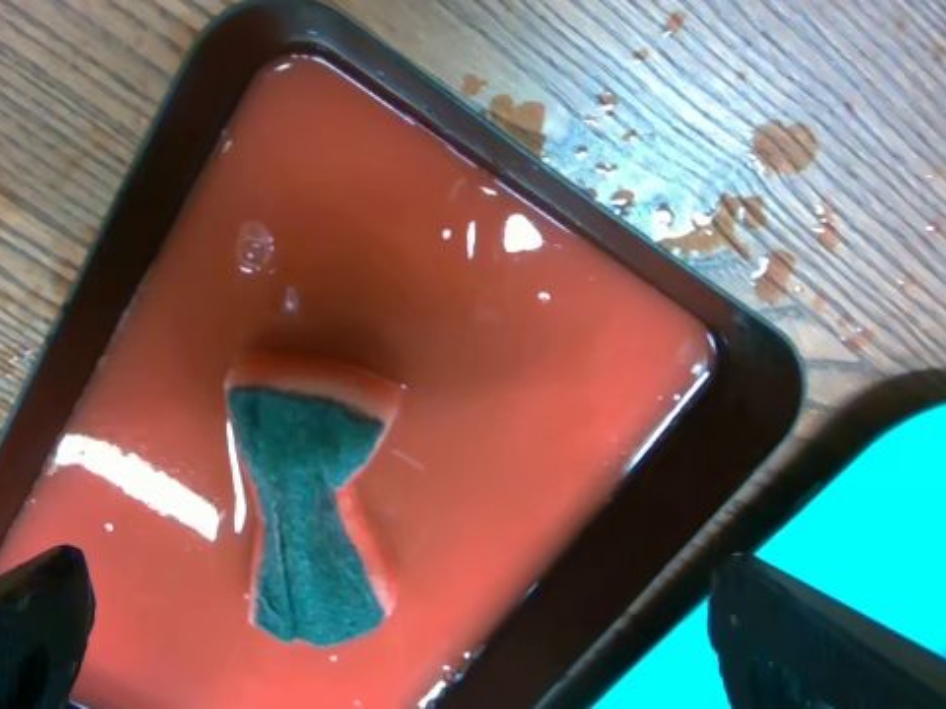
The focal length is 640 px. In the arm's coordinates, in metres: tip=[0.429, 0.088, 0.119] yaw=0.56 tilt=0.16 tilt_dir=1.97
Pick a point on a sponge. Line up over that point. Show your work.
Sponge: at (310, 404)
Where the gripper would land: (390, 353)
Error right in the image ≈ -0.023 m
Error up in the image ≈ -0.009 m
Image right, in the arm's axes = (cos(yaw), sin(yaw)) = (cos(0.56), sin(0.56)) = (0.847, 0.531)
Image up, in the arm's axes = (-sin(yaw), cos(yaw)) = (-0.531, 0.847)
Move = error right × image right + error up × image up = -0.023 × (0.847, 0.531) + (-0.009) × (-0.531, 0.847) = (-0.015, -0.020) m
Target = tip + move = (0.429, 0.088) + (-0.015, -0.020) = (0.414, 0.068) m
Distance to move = √((-0.015)² + (-0.020)²) = 0.025 m
Lined up before moving (within 0.02 m)? 0.025 ≥ 0.02, so no
